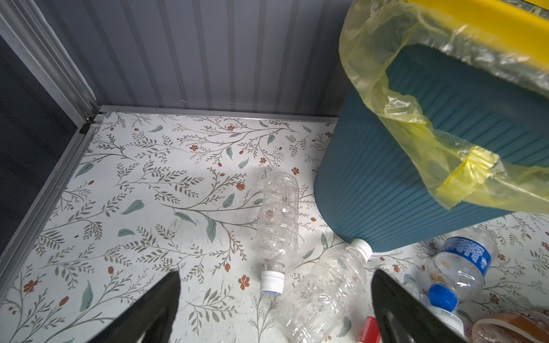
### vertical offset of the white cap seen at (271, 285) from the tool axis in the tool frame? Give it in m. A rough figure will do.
Shift 0.14m down.

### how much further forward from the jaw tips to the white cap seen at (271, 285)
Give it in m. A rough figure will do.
Something like 0.10m.

